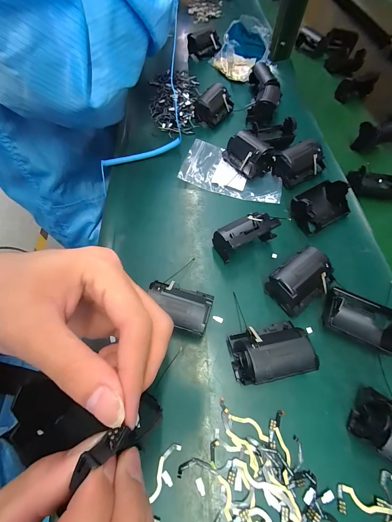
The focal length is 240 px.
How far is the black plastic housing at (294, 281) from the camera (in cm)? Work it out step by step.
Opposite edges: (273, 300), (327, 256)
Actual size ≈ 7.7 cm
Apparent size = sqrt((327 - 273)^2 + (300 - 256)^2) = 70 px
Depth = focal length * actual size / apparent size = 240 * 7.7 / 70 = 26.4 cm
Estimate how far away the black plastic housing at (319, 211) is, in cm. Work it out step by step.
Opposite edges: (291, 218), (348, 188)
Actual size ≈ 8.6 cm
Apparent size = sqrt((348 - 291)^2 + (218 - 188)^2) = 64 px
Depth = focal length * actual size / apparent size = 240 * 8.6 / 64 = 32.2 cm
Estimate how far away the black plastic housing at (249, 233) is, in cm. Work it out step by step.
Opposite edges: (216, 252), (279, 219)
Actual size ≈ 8.7 cm
Apparent size = sqrt((279 - 216)^2 + (252 - 219)^2) = 71 px
Depth = focal length * actual size / apparent size = 240 * 8.7 / 71 = 29.4 cm
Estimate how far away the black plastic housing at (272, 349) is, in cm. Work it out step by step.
Opposite edges: (231, 364), (312, 345)
Actual size ≈ 8.0 cm
Apparent size = sqrt((312 - 231)^2 + (364 - 345)^2) = 83 px
Depth = focal length * actual size / apparent size = 240 * 8.0 / 83 = 23.1 cm
